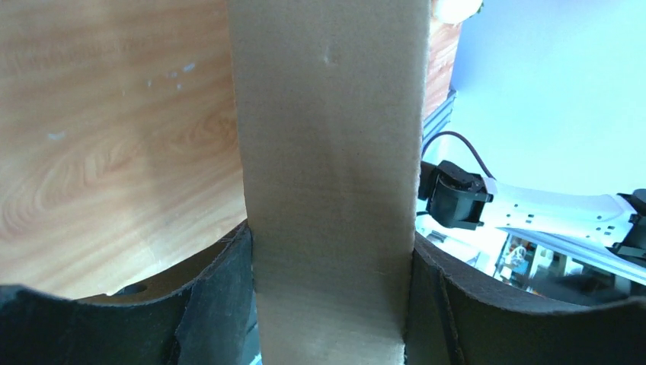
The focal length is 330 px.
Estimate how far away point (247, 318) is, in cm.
12.5
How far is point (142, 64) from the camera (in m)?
0.177
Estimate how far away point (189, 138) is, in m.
0.216
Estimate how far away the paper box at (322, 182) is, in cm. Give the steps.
Real span ~ 5.8 cm
Edges: (244, 182), (417, 182)
Apparent span = 417 - 244 = 173 px
Depth = focal length * real span / apparent span = 330 * 5.8 / 173 = 11.1 cm
